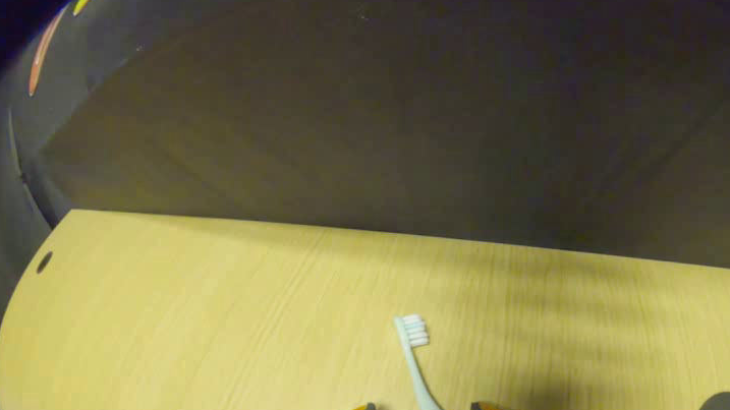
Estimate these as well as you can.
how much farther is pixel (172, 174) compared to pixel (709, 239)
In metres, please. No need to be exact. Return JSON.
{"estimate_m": 0.11}
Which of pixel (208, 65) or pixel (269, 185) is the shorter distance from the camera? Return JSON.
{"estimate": "pixel (208, 65)"}
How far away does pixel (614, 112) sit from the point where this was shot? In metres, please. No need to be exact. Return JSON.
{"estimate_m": 0.10}
